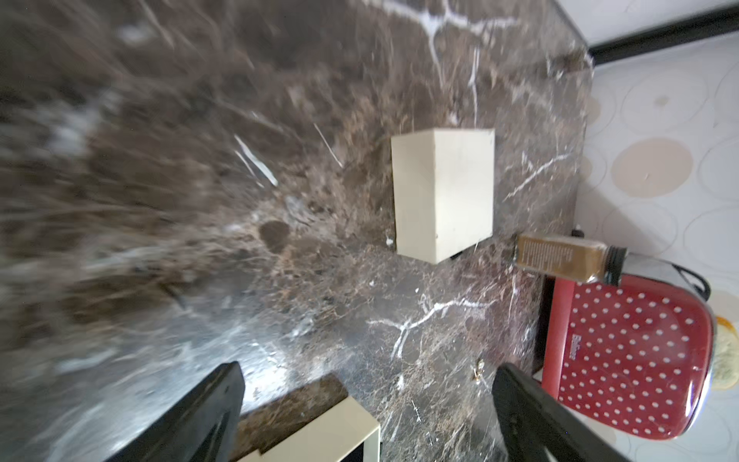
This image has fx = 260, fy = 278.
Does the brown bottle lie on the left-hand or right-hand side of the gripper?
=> right
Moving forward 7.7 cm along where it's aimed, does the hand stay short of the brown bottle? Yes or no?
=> yes
